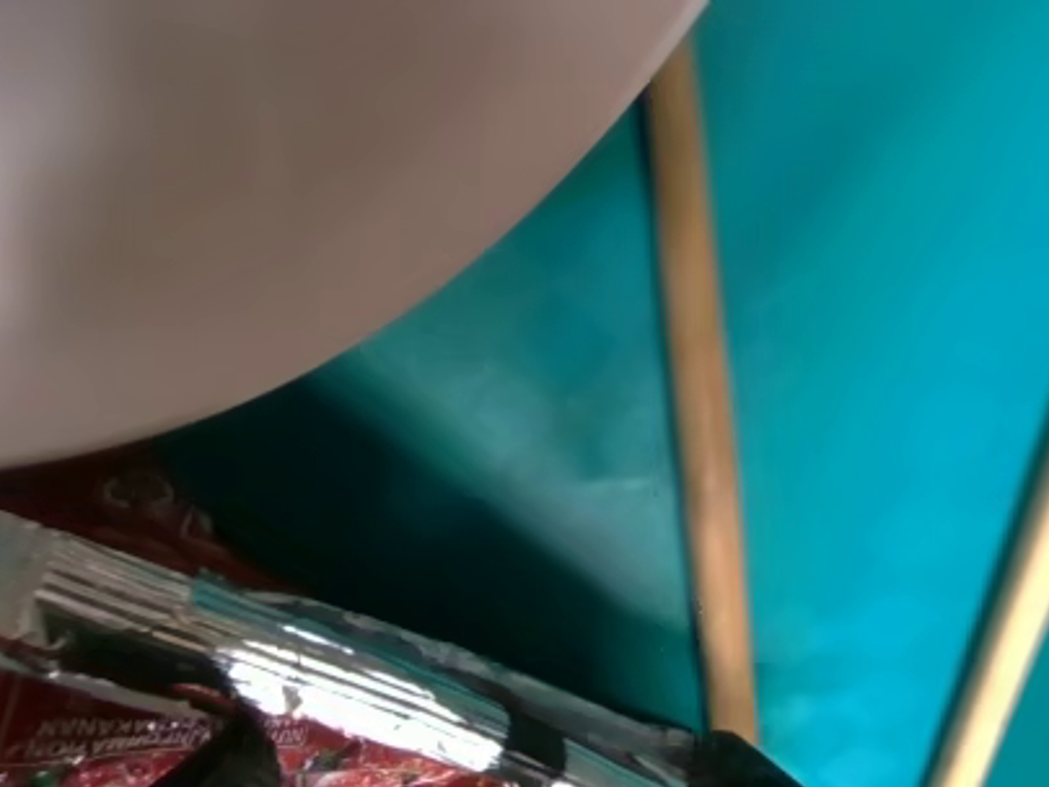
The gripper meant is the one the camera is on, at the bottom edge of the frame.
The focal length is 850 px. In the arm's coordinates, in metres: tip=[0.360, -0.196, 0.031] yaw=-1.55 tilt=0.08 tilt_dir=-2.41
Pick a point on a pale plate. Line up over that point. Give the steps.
Pale plate: pixel (45, 216)
Going straight down, the gripper lands at: (476, 708)
Gap right in the picture: about -0.044 m
Gap up in the picture: about 0.056 m
Picture right, in the arm's axes = (cos(yaw), sin(yaw)) = (cos(-1.55), sin(-1.55)) = (0.021, -1.000)
Picture up, in the arm's axes = (-sin(yaw), cos(yaw)) = (1.000, 0.021)
Move = gap right * picture right + gap up * picture up = -0.044 * (0.021, -1.000) + 0.056 * (1.000, 0.021) = (0.055, 0.045) m
New position = tip + move = (0.360, -0.196) + (0.055, 0.045) = (0.415, -0.151) m
Length of the move = sqrt(0.055^2 + 0.045^2) = 0.071 m
Lined up before moving (within 0.02 m)? 0.071 >= 0.02, so no
